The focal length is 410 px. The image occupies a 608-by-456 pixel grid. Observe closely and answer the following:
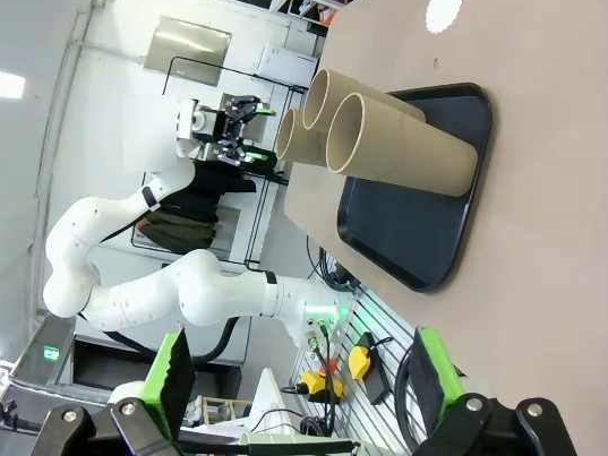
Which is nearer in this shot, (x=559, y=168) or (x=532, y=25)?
(x=559, y=168)

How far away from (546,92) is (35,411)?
430.7 cm

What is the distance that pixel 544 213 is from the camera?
1.120ft

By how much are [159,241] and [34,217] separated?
4.752 ft

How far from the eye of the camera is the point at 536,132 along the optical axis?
36.3cm

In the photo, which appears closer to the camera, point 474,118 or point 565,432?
point 565,432

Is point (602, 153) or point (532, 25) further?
point (532, 25)

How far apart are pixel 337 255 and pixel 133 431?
0.671m

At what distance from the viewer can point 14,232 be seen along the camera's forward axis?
326.0cm

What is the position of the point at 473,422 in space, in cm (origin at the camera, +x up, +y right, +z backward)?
(-4.9, 4.3, -9.0)

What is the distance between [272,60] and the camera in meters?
3.985

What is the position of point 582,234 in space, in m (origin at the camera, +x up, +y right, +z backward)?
(-0.007, 0.239, -0.296)

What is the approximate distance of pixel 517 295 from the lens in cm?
35.5

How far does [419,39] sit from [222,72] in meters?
3.799

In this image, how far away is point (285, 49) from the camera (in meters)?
4.026

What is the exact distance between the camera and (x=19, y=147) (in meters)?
3.061

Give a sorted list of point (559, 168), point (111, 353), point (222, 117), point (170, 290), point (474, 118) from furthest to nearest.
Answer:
1. point (111, 353)
2. point (170, 290)
3. point (222, 117)
4. point (474, 118)
5. point (559, 168)

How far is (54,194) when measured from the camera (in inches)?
154.04

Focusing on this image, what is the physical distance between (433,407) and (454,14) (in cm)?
57.3

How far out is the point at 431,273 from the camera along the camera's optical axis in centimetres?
48.7

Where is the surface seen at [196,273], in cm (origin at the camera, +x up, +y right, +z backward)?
(-10.3, -24.4, -90.7)

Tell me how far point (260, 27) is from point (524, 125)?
4233 mm

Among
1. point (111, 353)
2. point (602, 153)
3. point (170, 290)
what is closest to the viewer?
point (602, 153)
